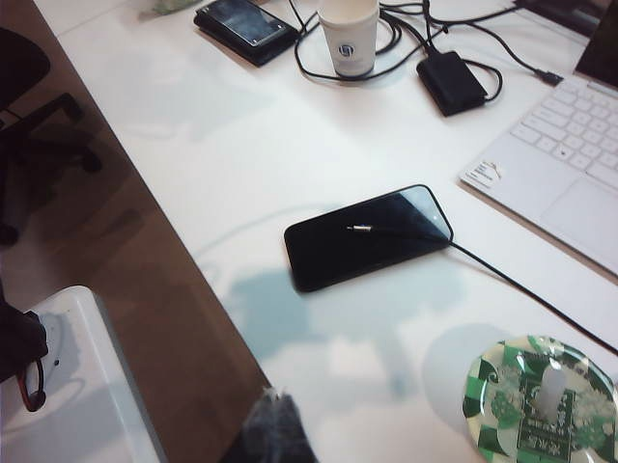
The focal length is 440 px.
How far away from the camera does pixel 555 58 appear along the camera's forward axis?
55.2 cm

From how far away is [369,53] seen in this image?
1.829 ft

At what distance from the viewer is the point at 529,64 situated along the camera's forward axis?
1.817 ft

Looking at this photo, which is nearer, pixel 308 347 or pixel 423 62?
pixel 308 347

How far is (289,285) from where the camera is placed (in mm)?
443

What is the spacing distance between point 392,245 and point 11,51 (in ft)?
4.893

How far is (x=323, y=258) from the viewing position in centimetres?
44.1

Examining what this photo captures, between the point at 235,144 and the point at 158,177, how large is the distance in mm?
105

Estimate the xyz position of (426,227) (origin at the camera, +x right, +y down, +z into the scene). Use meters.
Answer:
(0.112, -0.003, 0.439)

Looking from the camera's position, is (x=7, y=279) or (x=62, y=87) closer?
(x=7, y=279)

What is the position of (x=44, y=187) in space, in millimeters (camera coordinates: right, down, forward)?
(-1038, -164, 1698)

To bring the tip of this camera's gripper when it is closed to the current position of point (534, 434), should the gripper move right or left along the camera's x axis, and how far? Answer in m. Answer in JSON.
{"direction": "right", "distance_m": 0.137}

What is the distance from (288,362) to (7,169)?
169.5cm

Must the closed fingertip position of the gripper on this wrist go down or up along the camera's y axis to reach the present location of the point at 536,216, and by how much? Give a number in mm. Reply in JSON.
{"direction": "up", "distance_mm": 50}

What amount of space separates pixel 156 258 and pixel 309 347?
1147 millimetres

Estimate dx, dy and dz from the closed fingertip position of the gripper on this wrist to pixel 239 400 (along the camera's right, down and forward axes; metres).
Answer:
(-0.186, 0.410, 1.056)

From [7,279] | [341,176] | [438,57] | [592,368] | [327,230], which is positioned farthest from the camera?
[7,279]

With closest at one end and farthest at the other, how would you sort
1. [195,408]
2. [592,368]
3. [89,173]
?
[592,368] → [195,408] → [89,173]

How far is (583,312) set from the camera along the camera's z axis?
1.248ft

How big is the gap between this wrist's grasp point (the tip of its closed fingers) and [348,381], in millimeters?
305

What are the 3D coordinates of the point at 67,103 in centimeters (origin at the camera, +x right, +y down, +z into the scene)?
(-100.8, -51.5, 179.7)

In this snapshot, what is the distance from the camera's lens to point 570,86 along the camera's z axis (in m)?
0.513

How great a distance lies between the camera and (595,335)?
14.52 inches

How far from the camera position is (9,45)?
4.439 feet

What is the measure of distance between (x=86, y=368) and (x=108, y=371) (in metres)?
0.024

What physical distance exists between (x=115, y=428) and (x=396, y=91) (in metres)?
0.491

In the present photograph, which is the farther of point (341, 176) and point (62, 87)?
point (62, 87)
